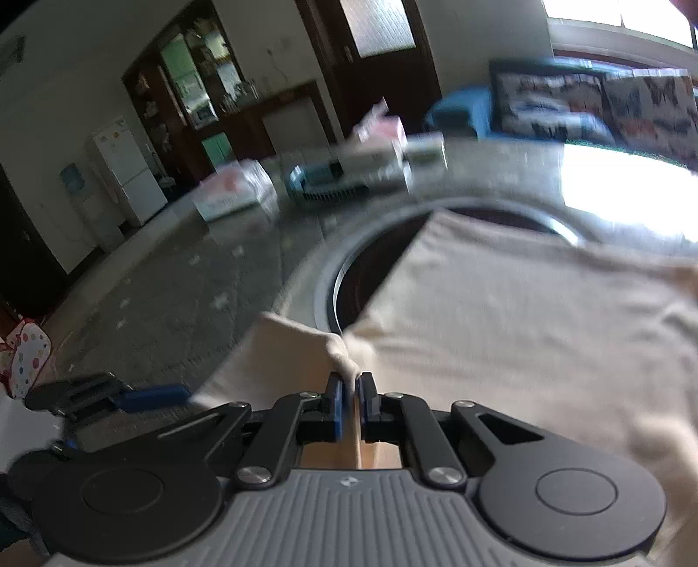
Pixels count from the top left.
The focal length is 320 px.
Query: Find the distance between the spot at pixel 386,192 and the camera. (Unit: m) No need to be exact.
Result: roughly 0.41 metres
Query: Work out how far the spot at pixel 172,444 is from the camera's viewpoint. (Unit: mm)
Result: roughly 62 millimetres
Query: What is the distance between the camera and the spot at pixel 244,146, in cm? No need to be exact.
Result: roughly 267 centimetres
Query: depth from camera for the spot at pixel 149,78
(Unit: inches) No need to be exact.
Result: roughly 113 inches
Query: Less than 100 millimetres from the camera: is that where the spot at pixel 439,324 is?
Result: no
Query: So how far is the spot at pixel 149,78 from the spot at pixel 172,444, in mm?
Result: roughly 4779 millimetres
